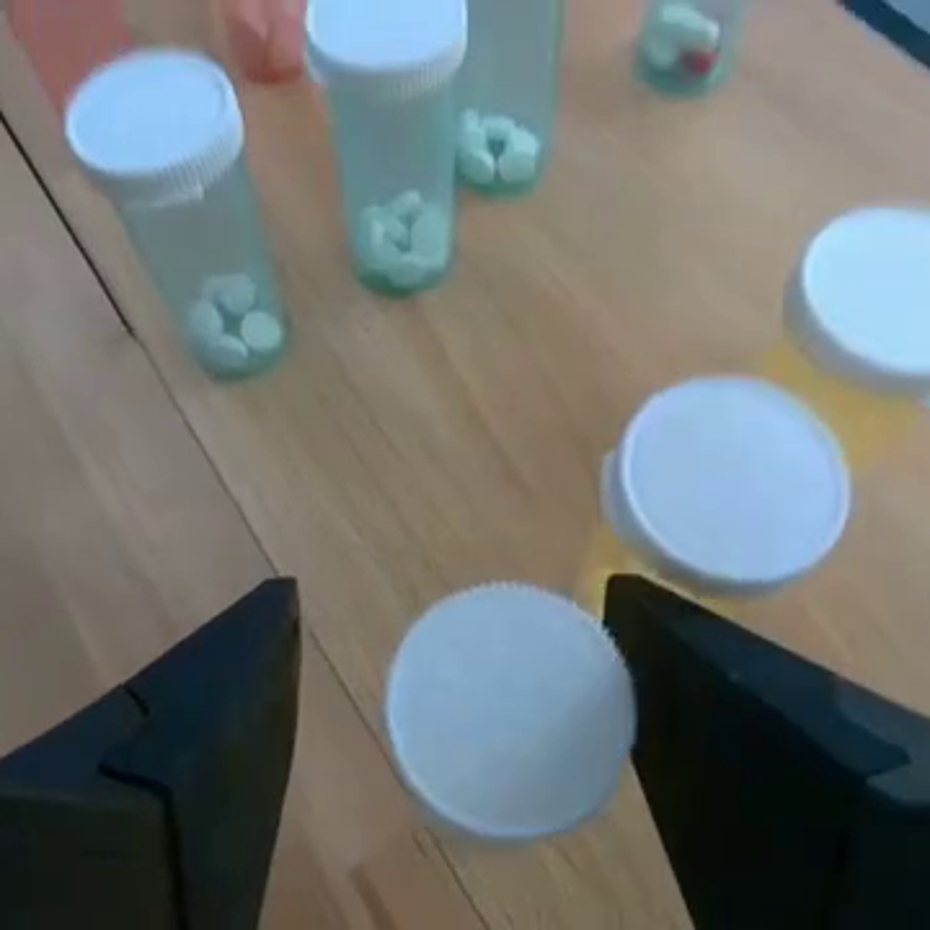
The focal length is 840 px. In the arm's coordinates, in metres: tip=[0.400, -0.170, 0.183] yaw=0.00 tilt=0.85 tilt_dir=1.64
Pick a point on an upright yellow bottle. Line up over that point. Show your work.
Upright yellow bottle: at (517, 711)
Where the gripper would land: (461, 786)
Offset right in the picture ~ 0.004 m
Offset up in the picture ~ -0.017 m, ignoring height (the point only appears above the landing spot because of the viewpoint)
Picture right, in the arm's axes = (cos(yaw), sin(yaw)) = (cos(0.00), sin(0.00)) = (1.000, 0.000)
Picture up, in the arm's axes = (-sin(yaw), cos(yaw)) = (0.000, 1.000)
Move = offset right * picture right + offset up * picture up = 0.004 * (1.000, 0.000) + (-0.017) * (0.000, 1.000) = (0.004, -0.017) m
Target = tip + move = (0.400, -0.170) + (0.004, -0.017) = (0.404, -0.187) m
Distance to move = sqrt(0.004**2 + (-0.017)**2) = 0.017 m
Lined up before moving (within 0.02 m)? 0.017 < 0.02, so yes
